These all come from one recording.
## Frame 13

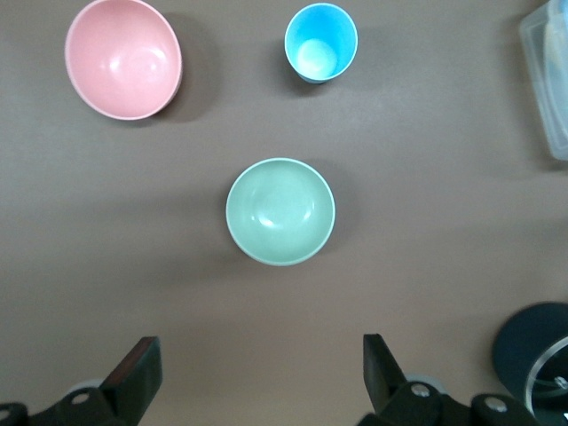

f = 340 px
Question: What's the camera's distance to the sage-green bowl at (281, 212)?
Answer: 46.9 cm

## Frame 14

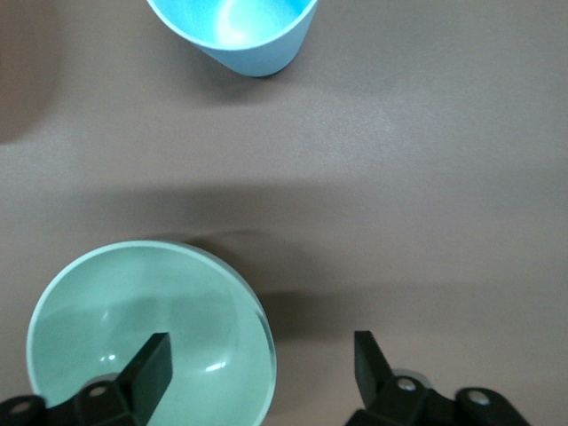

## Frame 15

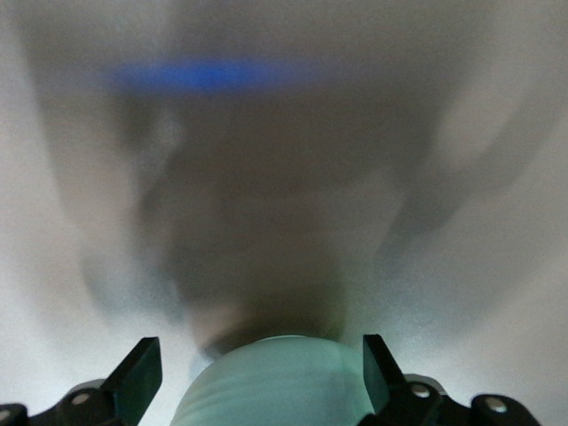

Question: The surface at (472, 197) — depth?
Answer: 13.6 cm

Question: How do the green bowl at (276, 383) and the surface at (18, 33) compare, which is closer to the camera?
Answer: The surface at (18, 33)

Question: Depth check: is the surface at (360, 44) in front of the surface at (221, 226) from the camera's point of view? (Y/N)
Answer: Y

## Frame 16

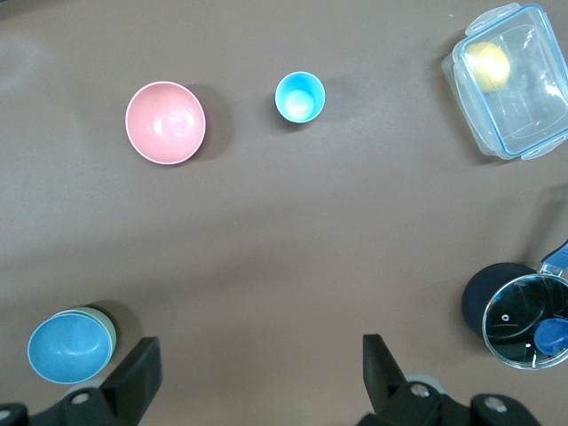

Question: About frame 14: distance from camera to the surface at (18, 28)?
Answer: 21.5 cm

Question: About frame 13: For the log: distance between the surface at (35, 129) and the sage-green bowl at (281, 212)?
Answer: 35.6 cm

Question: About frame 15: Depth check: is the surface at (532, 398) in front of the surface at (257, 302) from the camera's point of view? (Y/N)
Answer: N

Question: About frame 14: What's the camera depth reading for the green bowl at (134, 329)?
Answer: 23.0 cm

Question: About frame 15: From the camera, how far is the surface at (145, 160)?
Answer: 11.0 cm

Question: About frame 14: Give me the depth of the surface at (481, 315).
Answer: 22.5 cm

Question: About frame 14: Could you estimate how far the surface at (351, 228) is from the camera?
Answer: 22.2 cm

